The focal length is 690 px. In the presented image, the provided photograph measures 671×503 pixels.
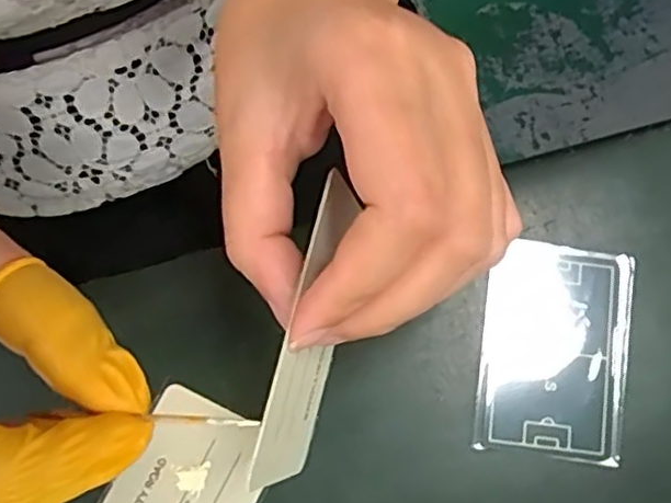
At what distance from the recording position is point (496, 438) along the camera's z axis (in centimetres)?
27.7

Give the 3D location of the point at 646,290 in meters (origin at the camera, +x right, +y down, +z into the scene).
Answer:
(0.136, 0.017, 0.291)

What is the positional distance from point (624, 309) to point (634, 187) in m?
0.058

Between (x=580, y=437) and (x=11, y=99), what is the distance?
0.321 metres

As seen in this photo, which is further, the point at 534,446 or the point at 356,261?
the point at 534,446

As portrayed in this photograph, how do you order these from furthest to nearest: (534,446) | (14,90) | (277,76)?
1. (14,90)
2. (534,446)
3. (277,76)

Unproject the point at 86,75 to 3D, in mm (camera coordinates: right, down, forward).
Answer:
(-127, -90, 362)

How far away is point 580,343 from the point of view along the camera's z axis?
28.2 centimetres

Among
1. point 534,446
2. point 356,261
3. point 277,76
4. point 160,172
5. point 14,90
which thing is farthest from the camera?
point 160,172

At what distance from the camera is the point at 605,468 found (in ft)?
0.892

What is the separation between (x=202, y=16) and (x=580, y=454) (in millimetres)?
288

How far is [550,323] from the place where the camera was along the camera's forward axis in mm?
284

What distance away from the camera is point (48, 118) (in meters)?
0.376

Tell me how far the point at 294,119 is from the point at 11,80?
0.238 metres

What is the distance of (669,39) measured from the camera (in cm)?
110.7

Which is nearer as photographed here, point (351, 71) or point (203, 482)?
point (351, 71)

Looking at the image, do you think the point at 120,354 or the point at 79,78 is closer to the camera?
the point at 120,354

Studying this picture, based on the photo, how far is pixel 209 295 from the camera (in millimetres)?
285

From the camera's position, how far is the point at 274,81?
7.31 inches

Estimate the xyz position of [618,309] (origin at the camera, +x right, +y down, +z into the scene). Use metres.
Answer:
(0.121, 0.025, 0.284)

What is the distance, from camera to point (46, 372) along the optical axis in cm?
16.8

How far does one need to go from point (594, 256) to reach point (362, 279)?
0.554ft
